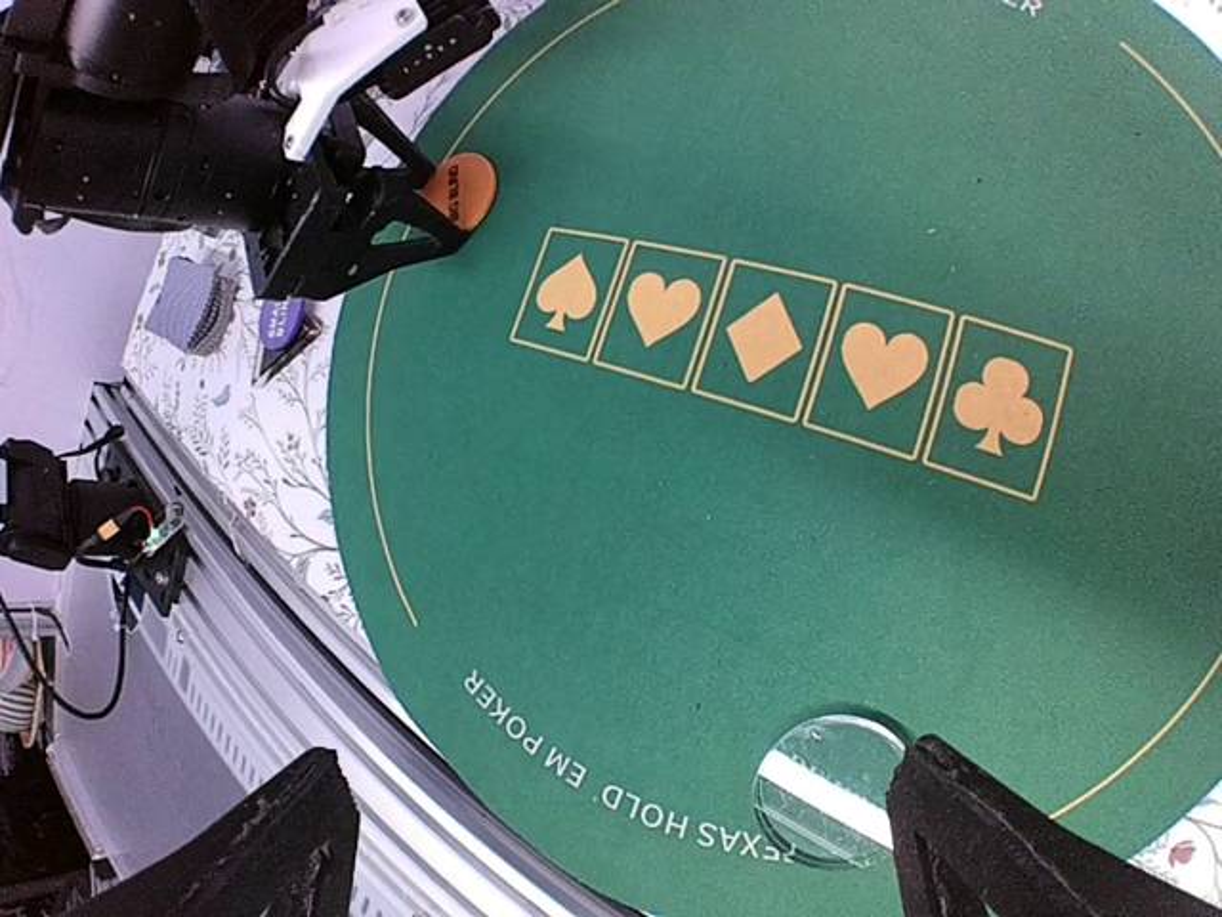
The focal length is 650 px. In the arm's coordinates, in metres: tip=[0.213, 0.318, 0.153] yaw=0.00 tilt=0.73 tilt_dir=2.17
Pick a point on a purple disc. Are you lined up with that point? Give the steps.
Purple disc: pixel (281, 319)
Where the gripper would land if lowered vertically: (800, 648)
Error right in the picture ≈ -0.286 m
Error up in the picture ≈ 0.174 m
Picture right, in the arm's axes = (cos(yaw), sin(yaw)) = (cos(0.00), sin(0.00)) = (1.000, 0.000)
Picture up, in the arm's axes = (-sin(yaw), cos(yaw)) = (0.000, 1.000)
Move = error right × picture right + error up × picture up = -0.286 × (1.000, 0.000) + 0.174 × (0.000, 1.000) = (-0.286, 0.174) m
New position = tip + move = (0.213, 0.318) + (-0.286, 0.174) = (-0.073, 0.492) m
Length of the move = √((-0.286)² + 0.174²) = 0.335 m
Lined up (within 0.02 m)? 0.335 ≥ 0.02, so no
